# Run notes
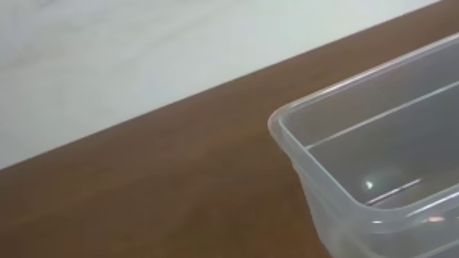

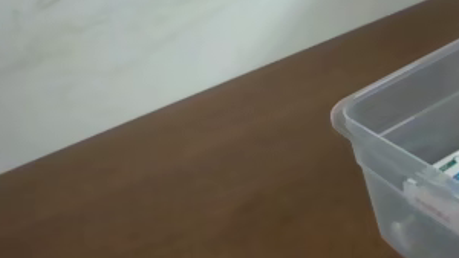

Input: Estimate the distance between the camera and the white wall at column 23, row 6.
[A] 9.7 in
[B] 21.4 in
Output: [B] 21.4 in
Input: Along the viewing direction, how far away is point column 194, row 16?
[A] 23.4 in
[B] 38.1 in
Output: [A] 23.4 in
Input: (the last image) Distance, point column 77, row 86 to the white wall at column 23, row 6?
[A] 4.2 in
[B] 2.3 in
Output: [A] 4.2 in
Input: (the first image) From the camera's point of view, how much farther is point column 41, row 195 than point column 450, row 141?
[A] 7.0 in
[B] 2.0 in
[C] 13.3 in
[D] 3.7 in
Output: [A] 7.0 in
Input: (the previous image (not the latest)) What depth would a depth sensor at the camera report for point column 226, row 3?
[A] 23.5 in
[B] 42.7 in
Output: [A] 23.5 in
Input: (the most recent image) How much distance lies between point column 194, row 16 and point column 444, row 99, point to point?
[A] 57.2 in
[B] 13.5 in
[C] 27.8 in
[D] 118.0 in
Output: [B] 13.5 in
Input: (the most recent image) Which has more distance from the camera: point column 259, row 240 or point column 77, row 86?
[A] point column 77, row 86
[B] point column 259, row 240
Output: [A] point column 77, row 86
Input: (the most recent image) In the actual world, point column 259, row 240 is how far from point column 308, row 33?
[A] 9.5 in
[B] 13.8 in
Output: [B] 13.8 in
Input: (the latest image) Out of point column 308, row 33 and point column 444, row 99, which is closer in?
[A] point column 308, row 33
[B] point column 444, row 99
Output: [B] point column 444, row 99
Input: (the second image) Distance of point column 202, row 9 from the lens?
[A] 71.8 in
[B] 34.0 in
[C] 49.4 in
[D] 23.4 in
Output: [D] 23.4 in
